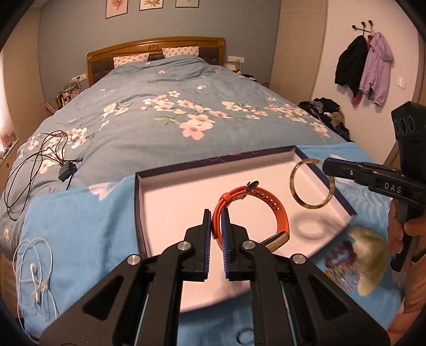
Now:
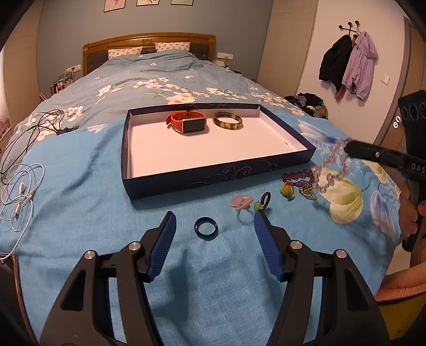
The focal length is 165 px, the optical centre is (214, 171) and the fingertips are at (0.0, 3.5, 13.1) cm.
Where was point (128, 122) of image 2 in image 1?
[138, 193]
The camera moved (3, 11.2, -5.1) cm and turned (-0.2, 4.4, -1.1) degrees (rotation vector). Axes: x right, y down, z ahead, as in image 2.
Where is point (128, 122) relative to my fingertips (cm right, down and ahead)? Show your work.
In image 1: (138, 193)
Lens distortion: too large to triangulate
Depth by eye ≈ 24.3 cm
Right of the camera ≈ -14.8 cm
Down from the camera ≈ -8.3 cm
Offset = (right, down, depth) − fingertips = (-14.8, -8.3, 24.3) − (0.0, 3.5, 13.1) = (-14.8, -11.8, 11.2) cm
Between the fingers? no
